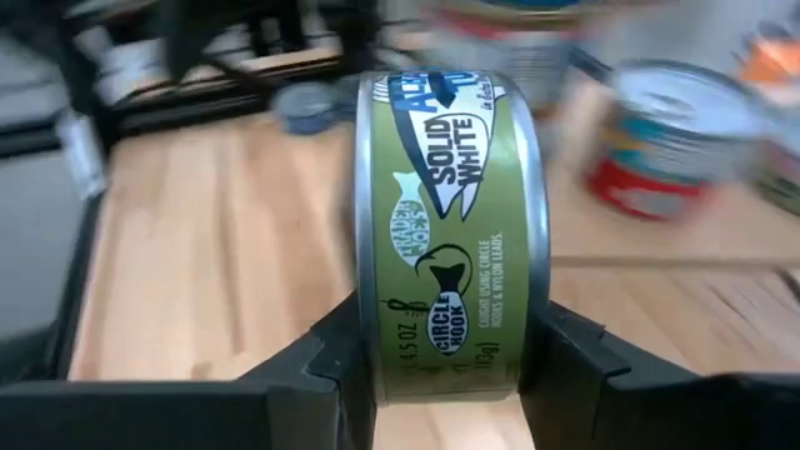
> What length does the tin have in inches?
3 in
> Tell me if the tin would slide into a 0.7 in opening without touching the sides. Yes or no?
no
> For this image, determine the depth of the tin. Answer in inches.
3 in
